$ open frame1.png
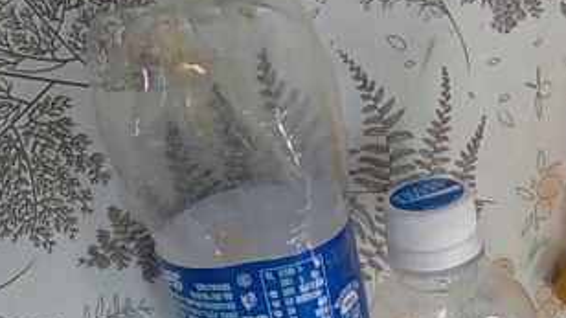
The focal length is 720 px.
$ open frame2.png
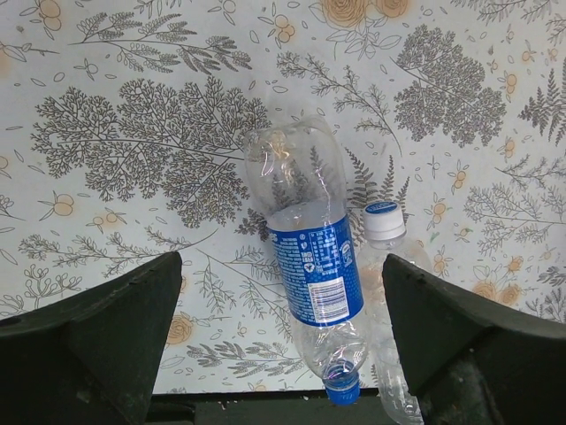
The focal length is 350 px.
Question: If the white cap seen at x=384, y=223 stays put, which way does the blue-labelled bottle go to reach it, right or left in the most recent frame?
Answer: right

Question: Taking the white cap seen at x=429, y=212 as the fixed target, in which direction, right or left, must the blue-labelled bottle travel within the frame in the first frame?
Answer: right

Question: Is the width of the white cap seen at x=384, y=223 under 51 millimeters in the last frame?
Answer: Yes

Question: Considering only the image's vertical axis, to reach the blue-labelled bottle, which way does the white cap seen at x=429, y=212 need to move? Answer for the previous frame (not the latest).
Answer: up

